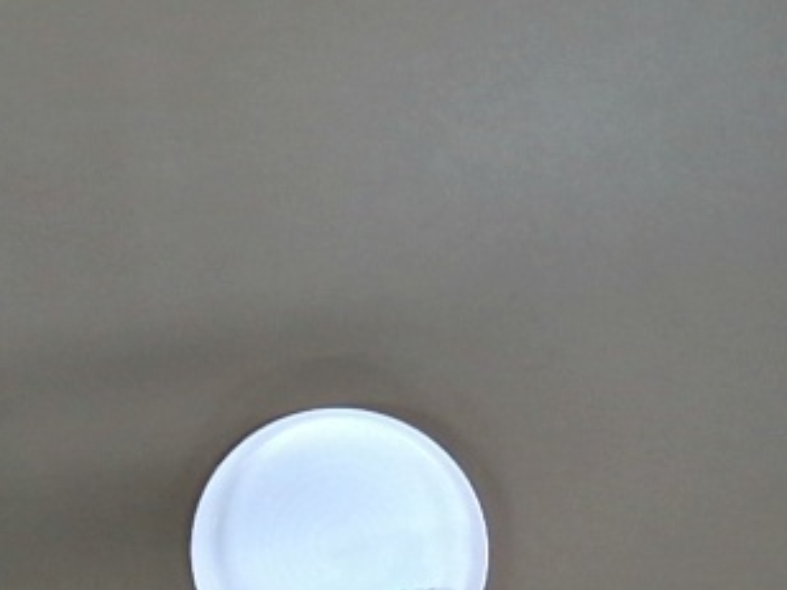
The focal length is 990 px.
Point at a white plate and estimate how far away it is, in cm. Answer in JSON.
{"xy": [341, 547], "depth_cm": 62.7}
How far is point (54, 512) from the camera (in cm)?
63.1
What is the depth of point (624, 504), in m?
0.624
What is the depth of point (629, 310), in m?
0.612
